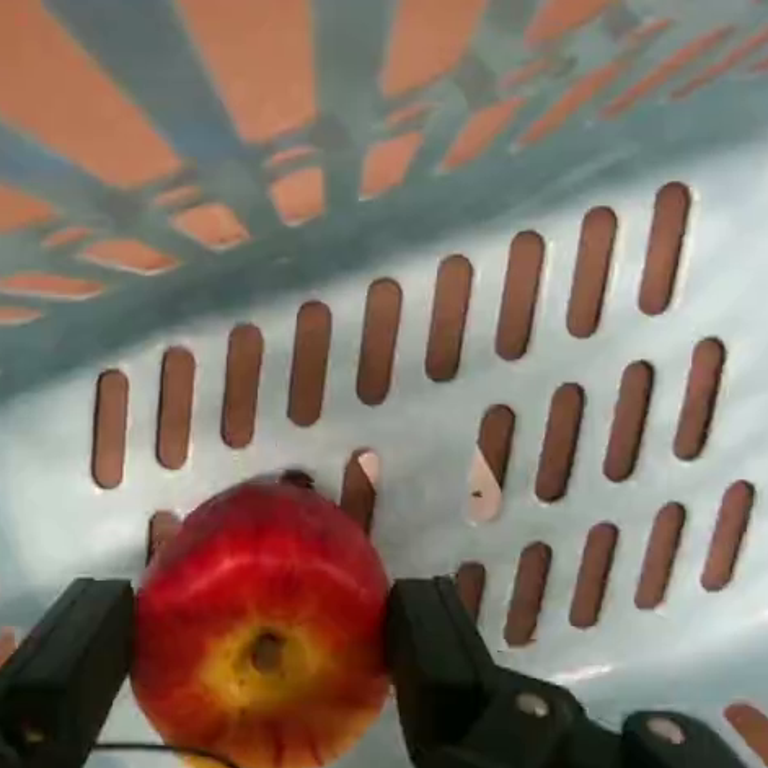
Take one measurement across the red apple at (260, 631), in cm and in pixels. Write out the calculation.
True span ≈ 5.1 cm
Opposite edges: (136, 631), (380, 631)
Span in pixels = 380 - 136 = 244 px
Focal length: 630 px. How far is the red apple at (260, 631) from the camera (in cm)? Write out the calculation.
Distance from the camera = focal length · true span / span in pixels = 630 · 5.1 / 244 = 13.2 cm
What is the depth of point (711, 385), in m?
0.190
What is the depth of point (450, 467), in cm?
19.6
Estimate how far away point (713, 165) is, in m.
0.178
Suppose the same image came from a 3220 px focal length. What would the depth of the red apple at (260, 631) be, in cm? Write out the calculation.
Distance from the camera = focal length · true span / span in pixels = 3220 · 5.1 / 244 = 67.3 cm
